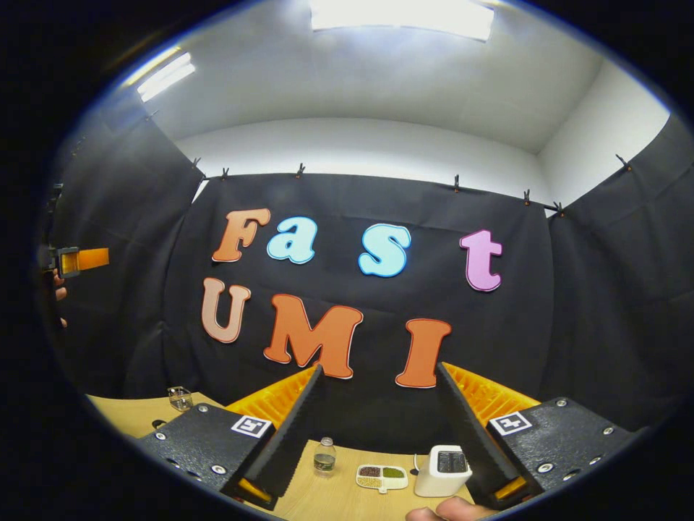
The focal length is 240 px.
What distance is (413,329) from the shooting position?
0.65m

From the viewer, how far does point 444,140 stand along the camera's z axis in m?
1.90

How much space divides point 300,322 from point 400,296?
1.108ft

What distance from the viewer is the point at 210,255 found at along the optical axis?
0.93 meters

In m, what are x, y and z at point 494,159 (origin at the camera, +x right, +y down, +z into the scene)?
(1.403, -1.158, 1.729)

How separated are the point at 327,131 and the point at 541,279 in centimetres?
237.1

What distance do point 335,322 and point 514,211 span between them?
2.744 ft

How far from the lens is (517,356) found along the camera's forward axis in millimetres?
543

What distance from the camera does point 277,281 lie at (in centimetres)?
79.9

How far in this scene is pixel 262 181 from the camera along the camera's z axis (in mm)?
1041

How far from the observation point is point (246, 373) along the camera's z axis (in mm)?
714

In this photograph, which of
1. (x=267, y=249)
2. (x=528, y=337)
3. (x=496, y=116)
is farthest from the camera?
(x=496, y=116)

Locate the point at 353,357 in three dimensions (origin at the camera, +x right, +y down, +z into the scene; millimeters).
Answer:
(14, 339, 659)

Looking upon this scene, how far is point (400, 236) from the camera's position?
76.7 centimetres

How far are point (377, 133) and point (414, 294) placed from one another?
2.08m

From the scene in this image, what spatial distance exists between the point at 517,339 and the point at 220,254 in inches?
47.96

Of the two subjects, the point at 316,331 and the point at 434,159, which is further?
the point at 434,159

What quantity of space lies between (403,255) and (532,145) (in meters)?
2.35

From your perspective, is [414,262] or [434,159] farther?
[434,159]

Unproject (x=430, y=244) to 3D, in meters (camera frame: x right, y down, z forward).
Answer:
(0.281, -0.064, 0.741)

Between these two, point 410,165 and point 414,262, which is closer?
point 414,262

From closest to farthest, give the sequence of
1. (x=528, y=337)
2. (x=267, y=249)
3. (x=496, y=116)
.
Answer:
1. (x=528, y=337)
2. (x=267, y=249)
3. (x=496, y=116)

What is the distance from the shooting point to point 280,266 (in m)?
0.82
